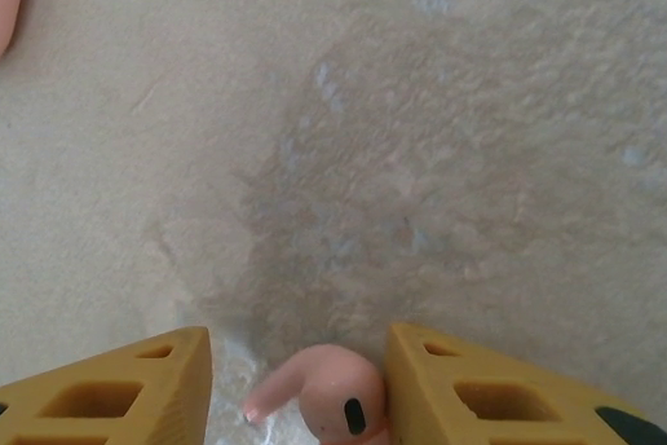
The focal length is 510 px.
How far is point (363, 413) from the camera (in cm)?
8.7
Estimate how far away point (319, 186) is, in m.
0.10
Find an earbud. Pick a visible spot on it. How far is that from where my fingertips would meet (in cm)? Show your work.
Where the fingertips would meet: pixel (299, 348), depth ≈ 9.4 cm
Earbud: pixel (331, 412), depth ≈ 8.7 cm
Ahead = object depth - fingertip depth = 8.7 - 9.4 = -0.7 cm
Right of the fingertips ≈ 0.5 cm
Down from the fingertips ≈ 0.8 cm
Total distance = √(ahead² + right² + down²) = √((-0.7)² + 0.5² + 0.8²) = 1.2 cm
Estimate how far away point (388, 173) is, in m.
0.10
